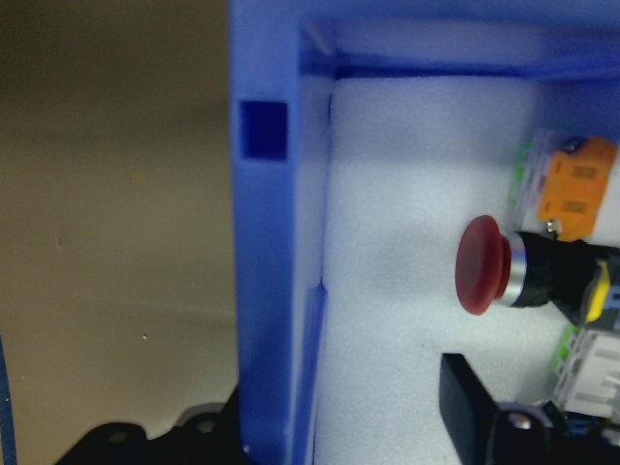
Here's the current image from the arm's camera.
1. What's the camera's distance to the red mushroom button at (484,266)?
6.2 inches
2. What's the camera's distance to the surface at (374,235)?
7.6 inches
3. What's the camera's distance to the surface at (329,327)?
8.2 inches
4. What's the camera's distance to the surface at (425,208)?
7.4 inches
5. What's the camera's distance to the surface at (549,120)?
6.6 inches
